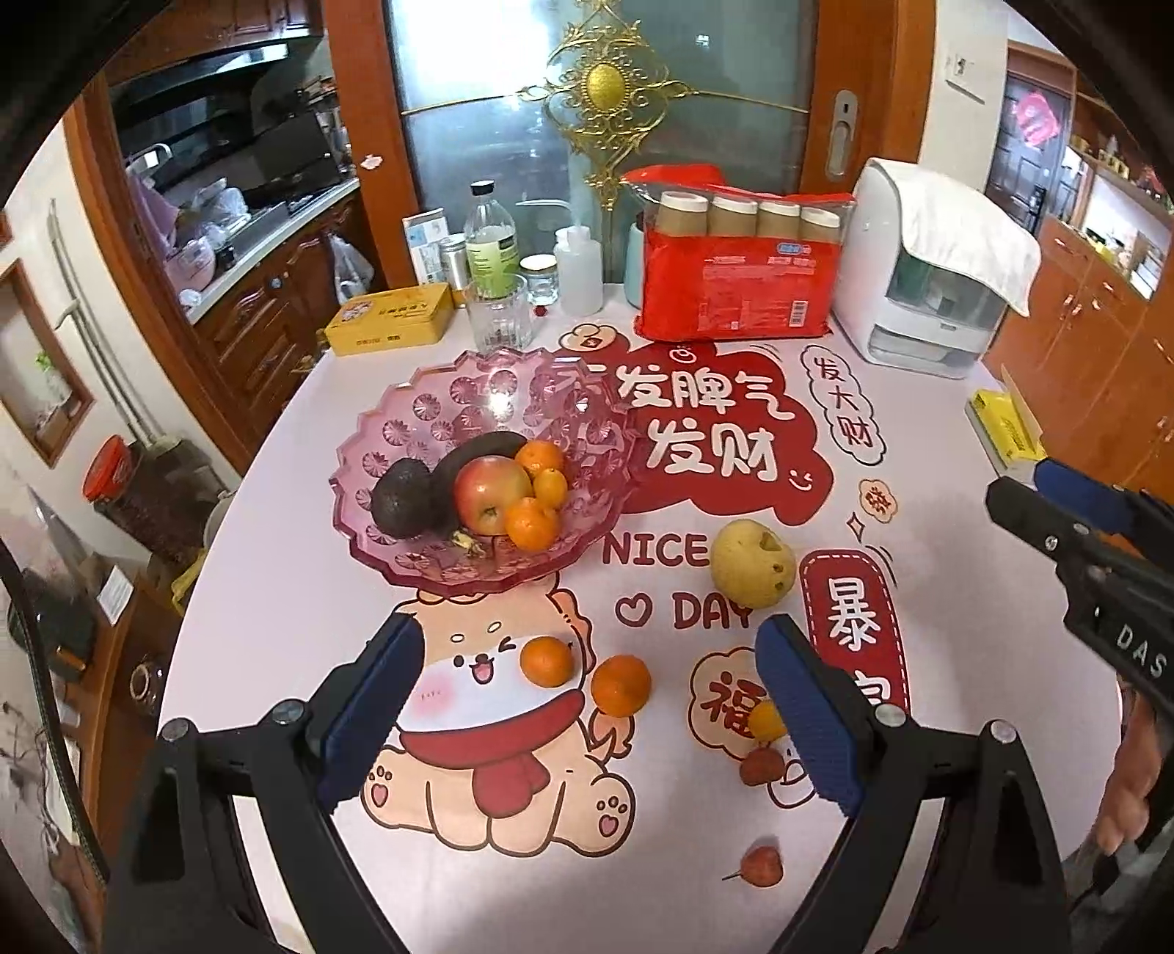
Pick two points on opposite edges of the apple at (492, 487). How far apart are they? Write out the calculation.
Real size ≈ 6.8 cm
Endpoints: (464, 525), (514, 460)
Apparent size = √((514 - 464)² + (525 - 460)²) = 82 px
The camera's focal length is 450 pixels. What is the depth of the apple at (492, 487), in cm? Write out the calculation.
Depth = focal length × real size / apparent size = 450 × 6.8 / 82 = 37.3 cm
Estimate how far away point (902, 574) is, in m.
0.357
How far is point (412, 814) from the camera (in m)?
0.259
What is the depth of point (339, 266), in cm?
148.9
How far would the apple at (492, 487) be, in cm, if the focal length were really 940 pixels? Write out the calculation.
Depth = focal length × real size / apparent size = 940 × 6.8 / 82 = 78.0 cm
